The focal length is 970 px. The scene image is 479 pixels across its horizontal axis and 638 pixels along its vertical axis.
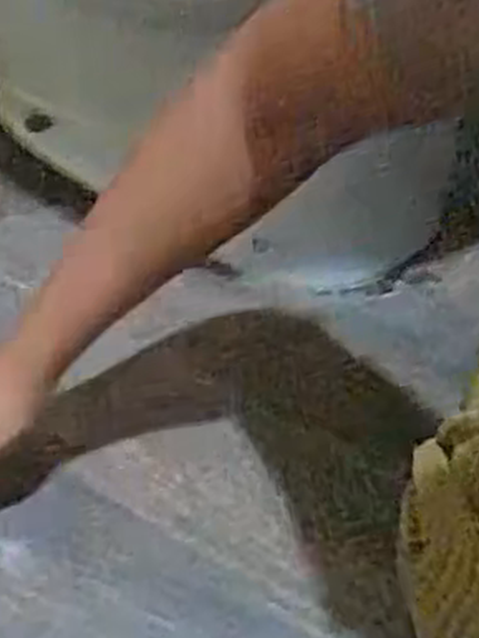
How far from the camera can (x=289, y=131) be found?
42.5 cm

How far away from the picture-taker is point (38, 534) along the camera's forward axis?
615 millimetres

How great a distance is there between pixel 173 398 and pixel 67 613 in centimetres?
16.3

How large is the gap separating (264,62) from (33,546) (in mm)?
345

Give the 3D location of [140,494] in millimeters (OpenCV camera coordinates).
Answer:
(-65, 111, 637)

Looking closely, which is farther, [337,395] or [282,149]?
[337,395]

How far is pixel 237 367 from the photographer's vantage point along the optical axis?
0.710 meters

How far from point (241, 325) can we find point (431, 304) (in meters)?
0.144

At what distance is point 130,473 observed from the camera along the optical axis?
25.46 inches

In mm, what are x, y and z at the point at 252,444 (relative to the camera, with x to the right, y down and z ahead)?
(8, 83, 673)

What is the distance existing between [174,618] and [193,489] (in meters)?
0.084

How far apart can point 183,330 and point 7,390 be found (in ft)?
0.671

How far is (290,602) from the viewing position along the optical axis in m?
0.598

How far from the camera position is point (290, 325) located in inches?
28.70

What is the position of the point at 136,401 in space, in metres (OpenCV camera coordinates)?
(-0.072, 0.056, 0.683)

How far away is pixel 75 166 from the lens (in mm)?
776

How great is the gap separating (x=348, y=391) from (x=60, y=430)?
0.206m

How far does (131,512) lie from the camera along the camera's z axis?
0.628 m

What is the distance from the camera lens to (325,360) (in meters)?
0.723
